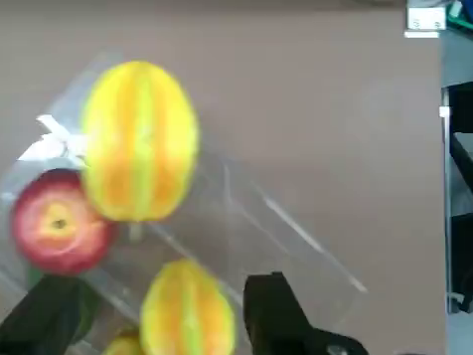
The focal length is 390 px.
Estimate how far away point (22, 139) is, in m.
0.413
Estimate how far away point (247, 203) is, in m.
0.453
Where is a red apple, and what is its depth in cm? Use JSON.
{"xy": [60, 232], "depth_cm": 26.9}
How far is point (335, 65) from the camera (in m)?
0.466
